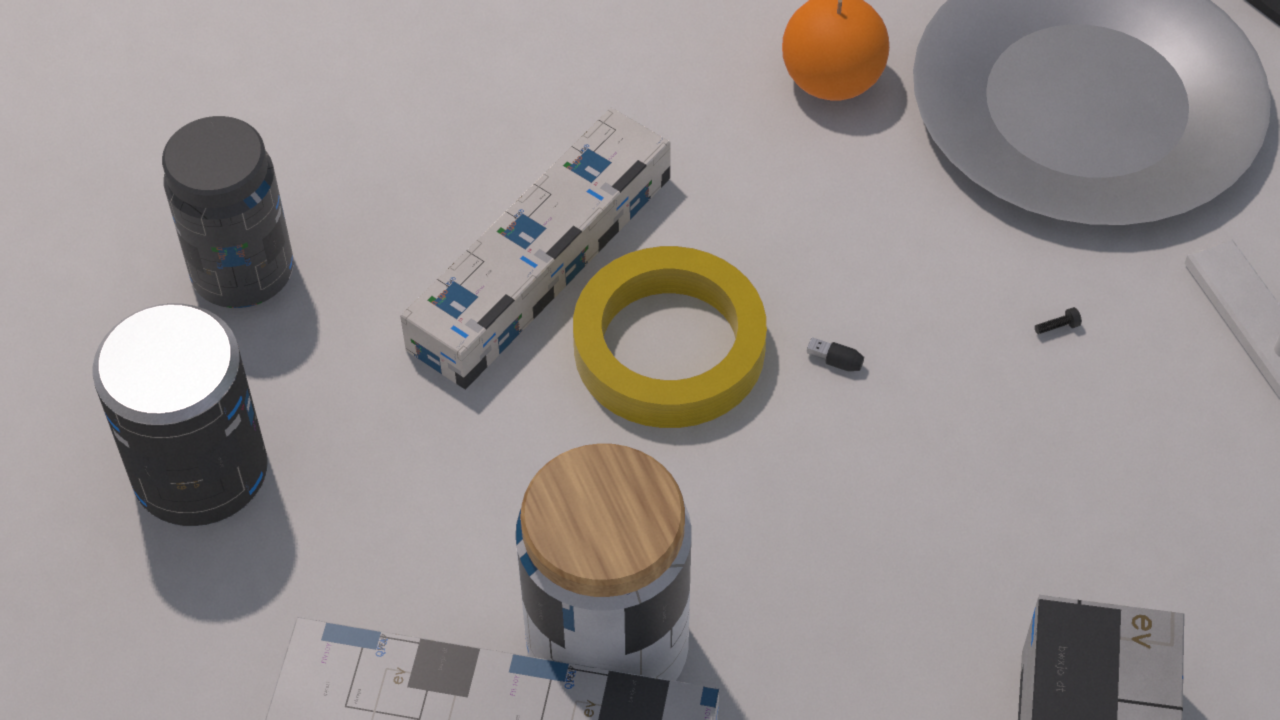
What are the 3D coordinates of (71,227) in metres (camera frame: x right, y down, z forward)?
(-0.334, -0.078, 1.328)

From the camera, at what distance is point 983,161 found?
1336 mm

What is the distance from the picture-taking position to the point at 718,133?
4.481 ft

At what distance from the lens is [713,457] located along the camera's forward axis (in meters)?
1.236

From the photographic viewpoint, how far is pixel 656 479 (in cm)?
106.8

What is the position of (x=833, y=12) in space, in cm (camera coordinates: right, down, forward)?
(11.5, -20.6, 134.1)

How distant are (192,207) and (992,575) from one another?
47.1cm

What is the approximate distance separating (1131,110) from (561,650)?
52.2 cm

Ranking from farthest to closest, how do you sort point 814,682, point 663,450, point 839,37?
1. point 839,37
2. point 663,450
3. point 814,682

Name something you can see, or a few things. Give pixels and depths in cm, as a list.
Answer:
- bolt [1060, 321]: 127.7 cm
- jar [227, 211]: 121.9 cm

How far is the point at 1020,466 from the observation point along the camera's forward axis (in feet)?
4.042

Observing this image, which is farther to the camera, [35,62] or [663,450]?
[35,62]

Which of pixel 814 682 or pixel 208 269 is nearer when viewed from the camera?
pixel 814 682

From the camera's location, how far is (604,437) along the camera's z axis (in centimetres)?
124.4

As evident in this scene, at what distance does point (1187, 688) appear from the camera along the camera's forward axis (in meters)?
1.157

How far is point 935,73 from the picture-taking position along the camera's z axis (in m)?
1.373

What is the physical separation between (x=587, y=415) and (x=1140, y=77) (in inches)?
16.31

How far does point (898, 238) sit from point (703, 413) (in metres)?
0.173
